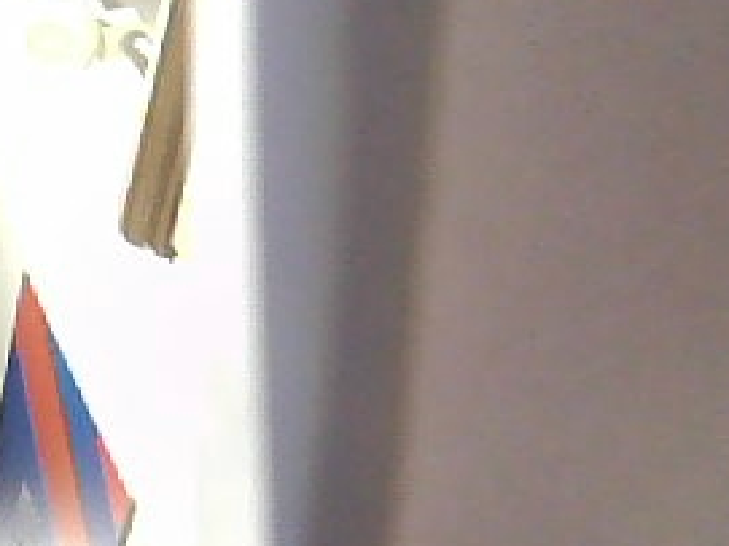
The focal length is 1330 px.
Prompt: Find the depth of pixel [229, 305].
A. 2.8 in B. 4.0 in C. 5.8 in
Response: B.

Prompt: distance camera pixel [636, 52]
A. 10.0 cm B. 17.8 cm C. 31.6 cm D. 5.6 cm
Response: C.

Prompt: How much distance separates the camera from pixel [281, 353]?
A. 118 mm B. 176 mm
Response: B.

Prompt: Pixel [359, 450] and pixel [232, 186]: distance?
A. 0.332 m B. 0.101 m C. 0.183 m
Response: C.

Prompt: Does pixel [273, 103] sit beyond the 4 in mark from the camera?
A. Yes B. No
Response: A.

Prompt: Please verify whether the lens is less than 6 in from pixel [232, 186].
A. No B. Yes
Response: B.

